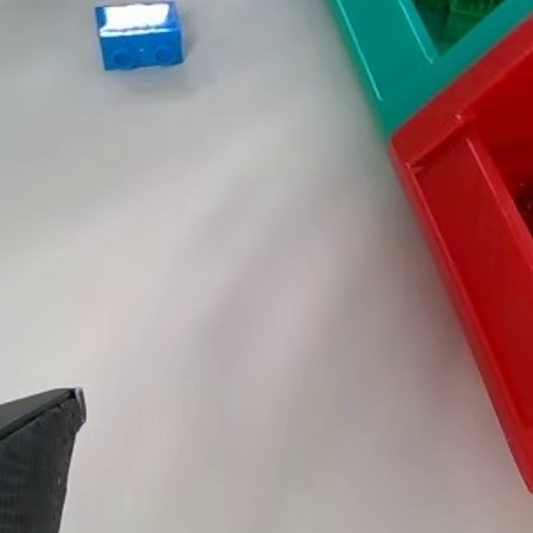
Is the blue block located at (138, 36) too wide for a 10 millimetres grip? Yes
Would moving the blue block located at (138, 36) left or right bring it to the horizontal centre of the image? Right
